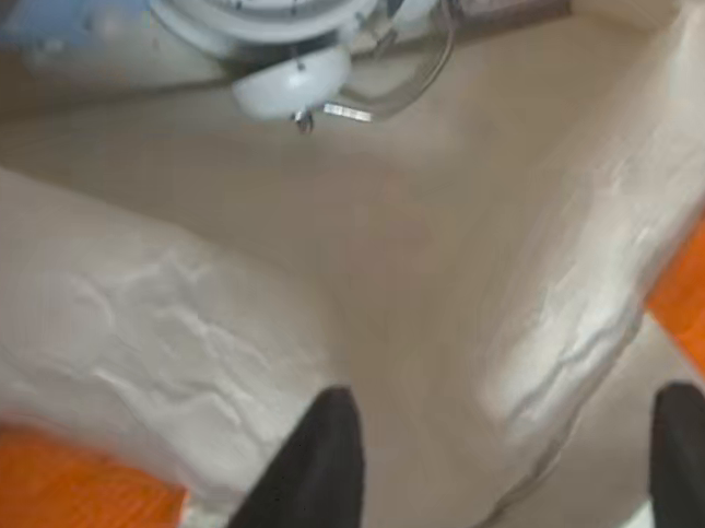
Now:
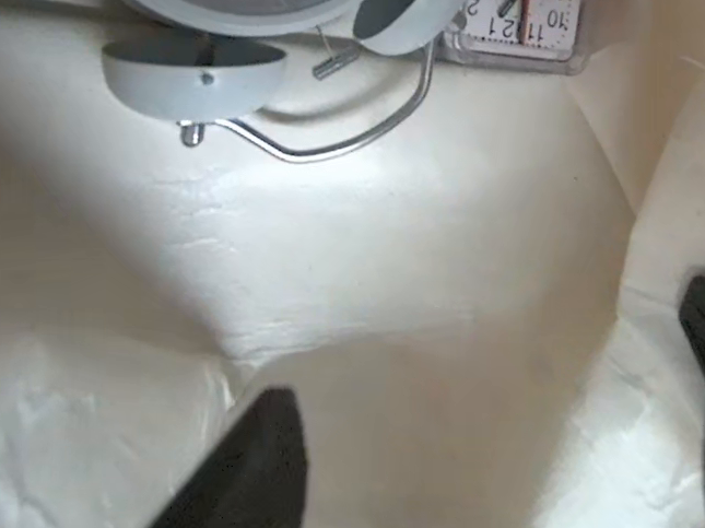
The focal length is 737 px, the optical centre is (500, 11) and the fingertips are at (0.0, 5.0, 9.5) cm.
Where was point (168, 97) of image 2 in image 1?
[276, 94]
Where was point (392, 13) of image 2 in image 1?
out of view
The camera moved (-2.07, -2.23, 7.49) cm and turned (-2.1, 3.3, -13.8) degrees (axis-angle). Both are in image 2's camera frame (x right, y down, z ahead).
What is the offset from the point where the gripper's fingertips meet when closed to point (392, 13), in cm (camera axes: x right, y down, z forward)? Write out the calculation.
In image 1: out of view, so can't triangulate
Depth by eye ≈ 24.2 cm
Right of the camera = (x − centre x) × depth / focal length = (392 − 500) × 24.2 / 737 = -3.5 cm
Down from the camera = (y − centre y) × depth / focal length = (13 − 11) × 24.2 / 737 = 0.1 cm
Offset = (right, down, depth) − fingertips = (-3.5, 0.1, 24.2) − (0.0, 5.0, 9.5) = (-3.5, -4.9, 14.7) cm
Would closing now pinch that exact spot? no
